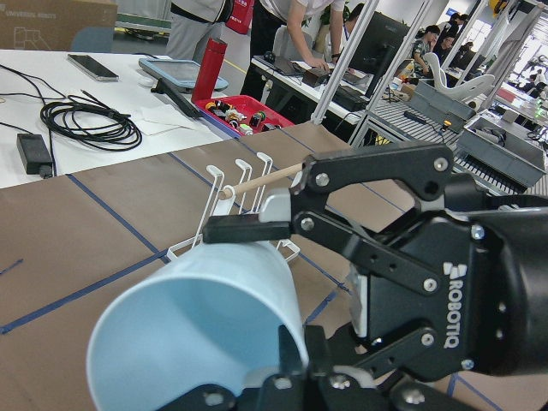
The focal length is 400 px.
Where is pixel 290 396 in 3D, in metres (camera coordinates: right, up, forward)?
(0.004, -0.051, 0.108)

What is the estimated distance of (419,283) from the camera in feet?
0.55

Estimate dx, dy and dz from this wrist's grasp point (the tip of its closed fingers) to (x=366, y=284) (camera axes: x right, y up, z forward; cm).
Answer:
(2.7, 2.3, 1.4)

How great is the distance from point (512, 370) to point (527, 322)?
2.4 centimetres

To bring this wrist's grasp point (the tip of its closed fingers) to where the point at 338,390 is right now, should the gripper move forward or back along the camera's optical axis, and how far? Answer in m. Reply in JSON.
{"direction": "back", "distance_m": 0.050}

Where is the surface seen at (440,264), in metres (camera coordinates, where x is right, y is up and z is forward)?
(0.071, -0.025, 0.172)

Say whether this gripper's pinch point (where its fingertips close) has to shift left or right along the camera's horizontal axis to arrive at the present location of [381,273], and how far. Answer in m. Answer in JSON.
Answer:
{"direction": "right", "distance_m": 0.032}

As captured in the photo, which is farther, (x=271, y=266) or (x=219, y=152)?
(x=219, y=152)

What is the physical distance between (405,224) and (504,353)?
6.4 centimetres

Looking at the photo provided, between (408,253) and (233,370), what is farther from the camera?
(233,370)

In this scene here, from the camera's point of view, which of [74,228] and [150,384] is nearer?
[150,384]

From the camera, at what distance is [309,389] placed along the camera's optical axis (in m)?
0.12

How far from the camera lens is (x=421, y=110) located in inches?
91.84

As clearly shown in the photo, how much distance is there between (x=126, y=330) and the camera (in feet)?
0.55

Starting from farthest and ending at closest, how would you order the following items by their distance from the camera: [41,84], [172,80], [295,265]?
[172,80], [41,84], [295,265]

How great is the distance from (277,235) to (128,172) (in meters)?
0.68

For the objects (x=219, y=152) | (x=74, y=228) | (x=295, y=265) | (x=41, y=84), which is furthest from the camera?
(x=41, y=84)

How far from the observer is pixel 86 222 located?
629 mm

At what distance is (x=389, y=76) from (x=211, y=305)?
184.5cm

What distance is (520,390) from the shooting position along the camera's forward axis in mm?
709

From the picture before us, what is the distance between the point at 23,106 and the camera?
3.137 ft

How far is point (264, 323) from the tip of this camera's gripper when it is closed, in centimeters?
5.1

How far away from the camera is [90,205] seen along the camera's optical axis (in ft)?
2.18

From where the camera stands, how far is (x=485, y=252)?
16.9 cm

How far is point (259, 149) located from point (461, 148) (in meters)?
1.27

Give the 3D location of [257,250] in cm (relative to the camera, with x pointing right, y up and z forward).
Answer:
(-0.9, -2.0, 18.1)

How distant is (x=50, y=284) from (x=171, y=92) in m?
0.91
